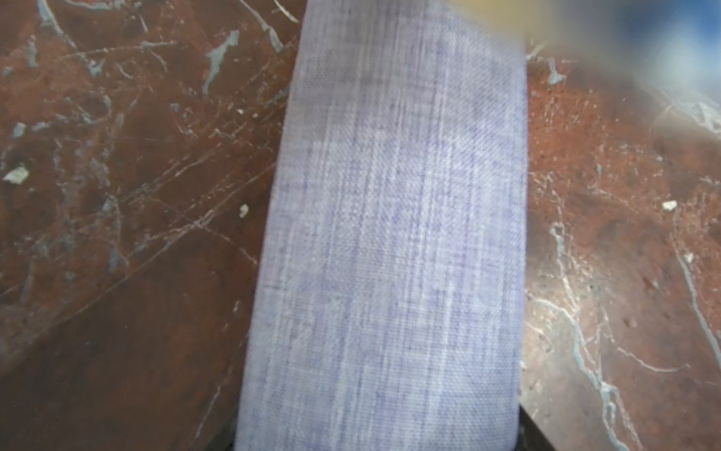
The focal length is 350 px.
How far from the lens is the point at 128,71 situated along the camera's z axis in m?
0.11

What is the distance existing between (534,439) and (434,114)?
0.07m

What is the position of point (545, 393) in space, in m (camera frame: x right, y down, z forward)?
(0.057, 0.048, 0.106)

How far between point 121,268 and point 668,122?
184 millimetres

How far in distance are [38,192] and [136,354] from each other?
0.175 ft

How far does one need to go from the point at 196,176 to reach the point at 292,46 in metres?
0.05

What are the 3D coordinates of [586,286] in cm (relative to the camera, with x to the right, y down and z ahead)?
(7.3, 1.8, 11.1)

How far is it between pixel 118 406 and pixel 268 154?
0.08 m

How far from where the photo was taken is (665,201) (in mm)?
115

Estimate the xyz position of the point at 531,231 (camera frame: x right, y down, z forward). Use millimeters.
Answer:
(56, 2, 112)

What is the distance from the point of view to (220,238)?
0.11m

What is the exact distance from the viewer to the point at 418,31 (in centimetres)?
7.4

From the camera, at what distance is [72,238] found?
107 millimetres

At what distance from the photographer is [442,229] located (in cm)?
7.0

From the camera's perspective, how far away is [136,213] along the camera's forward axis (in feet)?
0.36

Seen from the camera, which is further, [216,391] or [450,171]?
[216,391]

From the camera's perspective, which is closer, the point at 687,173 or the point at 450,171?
the point at 450,171

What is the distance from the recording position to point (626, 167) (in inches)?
4.57

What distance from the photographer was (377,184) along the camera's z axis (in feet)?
0.23

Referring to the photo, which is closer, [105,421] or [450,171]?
[450,171]

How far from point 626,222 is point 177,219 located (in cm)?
14.4
